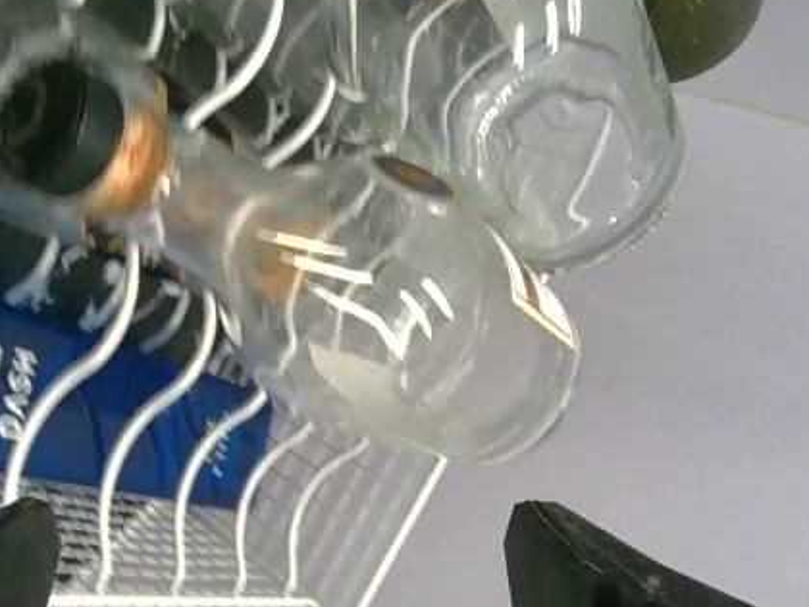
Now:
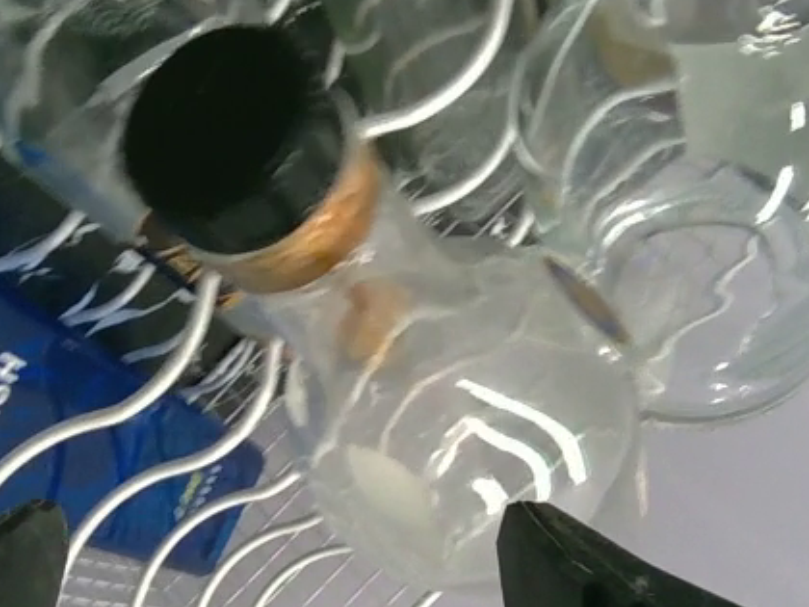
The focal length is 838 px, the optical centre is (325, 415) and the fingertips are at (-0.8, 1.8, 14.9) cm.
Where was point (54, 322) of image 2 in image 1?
[72, 331]
